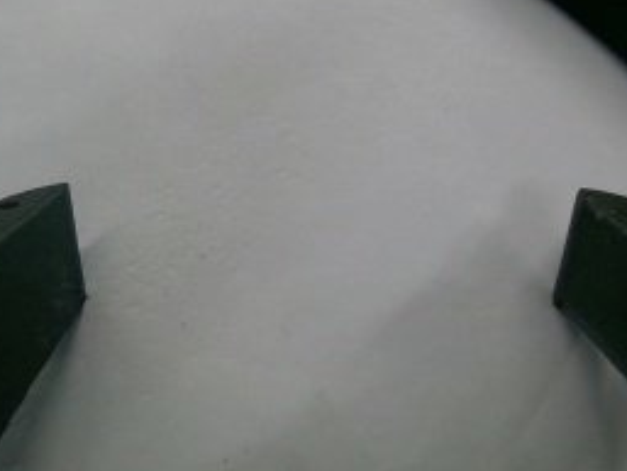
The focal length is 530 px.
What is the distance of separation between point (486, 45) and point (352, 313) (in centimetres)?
7.5

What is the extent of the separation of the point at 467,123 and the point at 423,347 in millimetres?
52

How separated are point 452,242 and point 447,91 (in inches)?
1.49

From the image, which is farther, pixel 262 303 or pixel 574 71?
pixel 574 71

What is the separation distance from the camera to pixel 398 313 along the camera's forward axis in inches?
3.93

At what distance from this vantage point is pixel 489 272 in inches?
4.12

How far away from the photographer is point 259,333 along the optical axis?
0.096m

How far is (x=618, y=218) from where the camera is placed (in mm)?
79

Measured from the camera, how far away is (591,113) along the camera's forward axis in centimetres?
12.2

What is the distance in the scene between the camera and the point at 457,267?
0.105 m

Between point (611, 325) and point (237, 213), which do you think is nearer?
point (611, 325)

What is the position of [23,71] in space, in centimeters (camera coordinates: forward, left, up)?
(11.6, 6.6, 3.7)

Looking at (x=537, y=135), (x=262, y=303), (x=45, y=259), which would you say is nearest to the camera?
(x=45, y=259)

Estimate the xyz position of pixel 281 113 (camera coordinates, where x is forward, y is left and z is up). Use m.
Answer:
(0.116, 0.007, 0.027)

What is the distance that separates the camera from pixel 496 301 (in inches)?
4.02

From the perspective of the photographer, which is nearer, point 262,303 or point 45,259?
point 45,259

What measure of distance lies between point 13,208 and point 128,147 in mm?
38

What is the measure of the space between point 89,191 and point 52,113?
22 mm

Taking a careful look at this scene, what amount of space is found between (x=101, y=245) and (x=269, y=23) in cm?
6.6

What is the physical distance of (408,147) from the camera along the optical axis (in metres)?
0.115

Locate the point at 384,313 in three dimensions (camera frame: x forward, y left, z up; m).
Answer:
(0.100, -0.013, -0.014)

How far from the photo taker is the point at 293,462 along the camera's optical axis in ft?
0.289

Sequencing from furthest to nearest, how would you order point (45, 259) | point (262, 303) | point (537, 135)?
point (537, 135) > point (262, 303) > point (45, 259)
